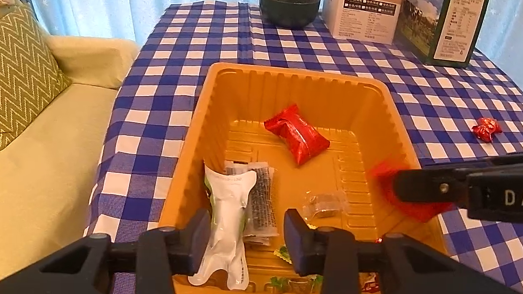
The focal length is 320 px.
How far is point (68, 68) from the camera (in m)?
0.99
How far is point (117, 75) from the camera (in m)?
0.98
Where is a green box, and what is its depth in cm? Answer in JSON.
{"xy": [445, 2], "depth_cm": 44.3}
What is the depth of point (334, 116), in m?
0.37
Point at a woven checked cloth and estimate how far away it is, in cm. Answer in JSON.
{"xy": [438, 101], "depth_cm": 44.1}
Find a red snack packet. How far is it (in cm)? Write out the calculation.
Pixel: (302, 137)
Endpoints: (278, 113), (315, 155)
Apparent size = sqrt((315 - 278)**2 + (155 - 113)**2) = 56 px
Physical size ~ 6.2 cm
Depth = focal length * physical size / apparent size = 320 * 6.2 / 56 = 35.4 cm
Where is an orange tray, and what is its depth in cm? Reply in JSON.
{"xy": [353, 113], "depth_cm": 36.8}
